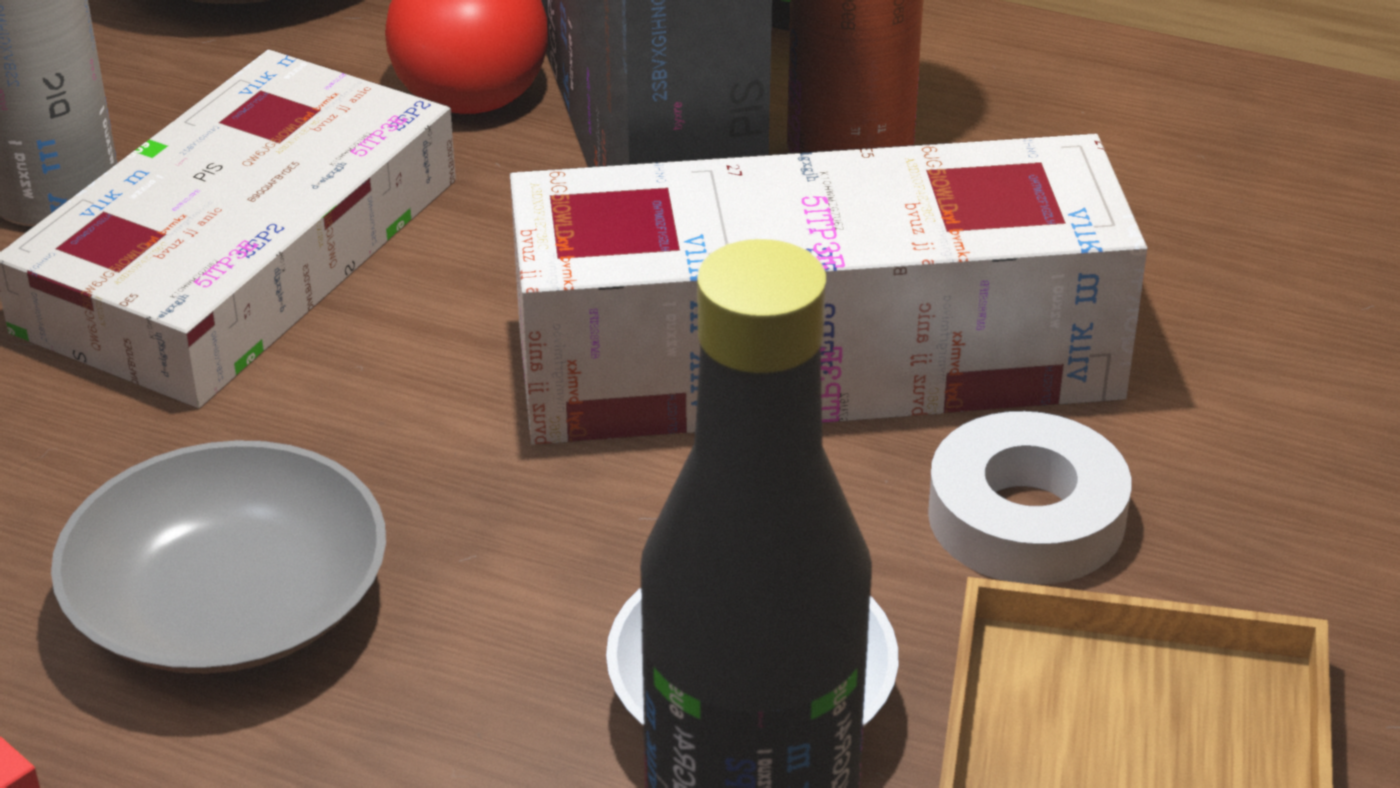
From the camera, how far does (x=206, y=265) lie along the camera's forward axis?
2.973ft

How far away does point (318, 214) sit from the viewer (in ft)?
3.055

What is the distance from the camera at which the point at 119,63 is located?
1.083 meters

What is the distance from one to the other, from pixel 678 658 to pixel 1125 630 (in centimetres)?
22.9

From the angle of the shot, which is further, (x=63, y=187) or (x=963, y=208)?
(x=63, y=187)

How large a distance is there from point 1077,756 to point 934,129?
0.358 m

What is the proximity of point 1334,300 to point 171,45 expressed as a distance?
1.693 ft

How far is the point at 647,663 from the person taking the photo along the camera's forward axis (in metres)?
0.644

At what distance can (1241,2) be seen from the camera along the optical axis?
1176mm

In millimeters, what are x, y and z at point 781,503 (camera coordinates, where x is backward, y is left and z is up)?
(-599, -20, -27)

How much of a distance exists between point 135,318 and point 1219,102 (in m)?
0.471

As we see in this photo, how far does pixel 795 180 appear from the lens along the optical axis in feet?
2.918

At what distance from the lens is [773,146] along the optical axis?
1032 mm

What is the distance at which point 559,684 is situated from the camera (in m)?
0.792

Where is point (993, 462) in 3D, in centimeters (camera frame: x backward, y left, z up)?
(-85.3, -10.2, -2.4)

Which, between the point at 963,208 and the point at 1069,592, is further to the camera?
the point at 963,208

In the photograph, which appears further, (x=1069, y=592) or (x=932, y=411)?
(x=932, y=411)

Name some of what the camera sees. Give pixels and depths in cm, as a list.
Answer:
- bowl [219, 556]: 83.3 cm
